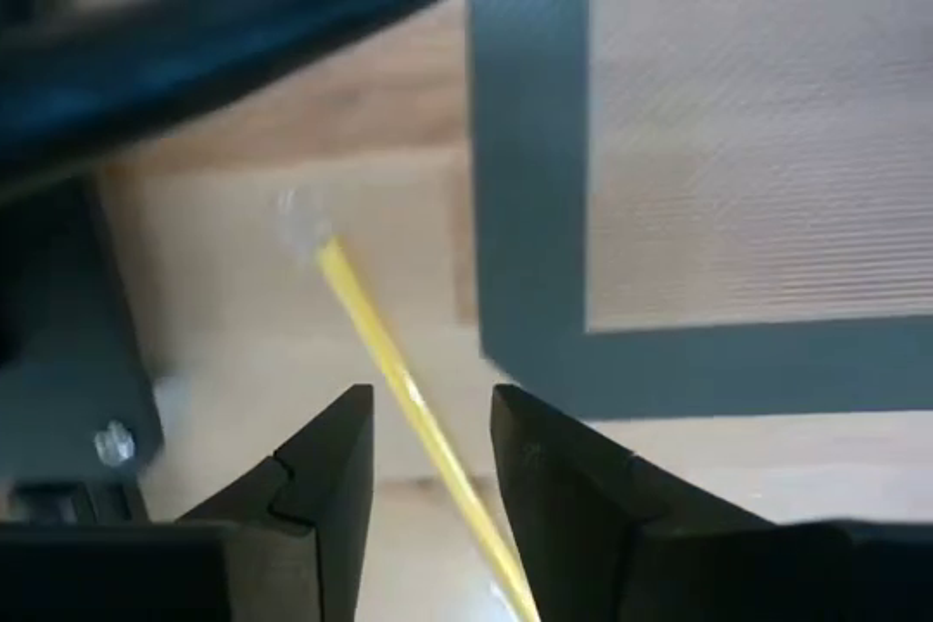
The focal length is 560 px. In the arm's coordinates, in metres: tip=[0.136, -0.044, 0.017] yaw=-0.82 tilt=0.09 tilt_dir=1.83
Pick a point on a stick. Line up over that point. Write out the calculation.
Stick: pixel (391, 361)
Where the gripper would land: (436, 340)
Offset right in the image ≈ -0.012 m
Offset up in the image ≈ -0.007 m
Image right, in the arm's axes = (cos(yaw), sin(yaw)) = (cos(-0.82), sin(-0.82)) = (0.682, -0.731)
Image up, in the arm's axes = (-sin(yaw), cos(yaw)) = (0.731, 0.682)
Move = offset right * image right + offset up * image up = -0.012 * (0.682, -0.731) + (-0.007) * (0.731, 0.682) = (-0.013, 0.004) m
New position = tip + move = (0.136, -0.044) + (-0.013, 0.004) = (0.123, -0.040) m
Length of the move = sqrt((-0.013)^2 + 0.004^2) = 0.014 m
Lined up already (within 0.02 m)? 0.014 < 0.02, so yes
